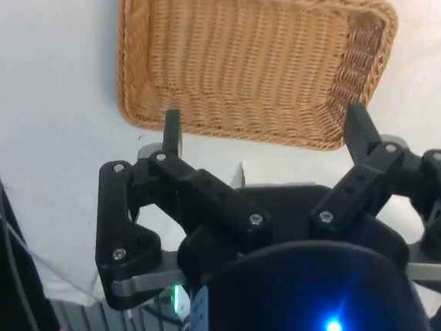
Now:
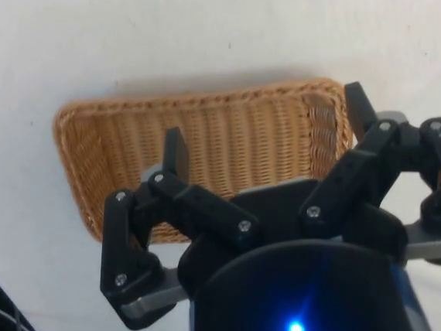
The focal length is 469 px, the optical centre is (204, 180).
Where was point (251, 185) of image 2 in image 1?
[273, 95]
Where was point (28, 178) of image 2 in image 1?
[59, 40]
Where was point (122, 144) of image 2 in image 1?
[169, 25]
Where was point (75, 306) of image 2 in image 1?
[62, 187]
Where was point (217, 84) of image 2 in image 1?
out of view
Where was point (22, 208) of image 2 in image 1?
[41, 72]
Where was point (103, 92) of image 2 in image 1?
out of view
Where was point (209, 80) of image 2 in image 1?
out of view
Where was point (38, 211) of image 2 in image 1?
[57, 79]
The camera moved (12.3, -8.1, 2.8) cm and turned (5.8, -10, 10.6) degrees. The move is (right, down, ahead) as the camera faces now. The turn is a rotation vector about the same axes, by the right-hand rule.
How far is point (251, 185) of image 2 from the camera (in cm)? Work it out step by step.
Match in image 1: (273, 95)
Lens distortion: small
Corrected for the turn = (273, 95) rotated by (-5.8, 10, -10.6) degrees = (344, 122)
Shift in x = 344 - 251 = 93 px
Pixels from centre = 344 - 204 = 140 px
Depth = (focal length × move right - pixels from centre × move ahead) / shift = (469 × 12.3 - 140 × 2.8) / 93 = (5768.7 - 392) / 93 = 5376.7 / 93 = 57.8 cm
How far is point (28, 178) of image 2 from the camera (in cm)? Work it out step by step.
Match in image 1: (59, 40)
Lens distortion: small
Corrected for the turn = (59, 40) rotated by (-5.8, 10, -10.6) degrees = (129, 114)
Shift in x = 129 - 28 = 101 px
Pixels from centre = 129 - 204 = -75 px
Depth = (focal length × move right - pixels from centre × move ahead) / shift = (469 × 12.3 - (-75) × 2.8) / 101 = (5768.7 - (-210)) / 101 = 5978.7 / 101 = 59.2 cm
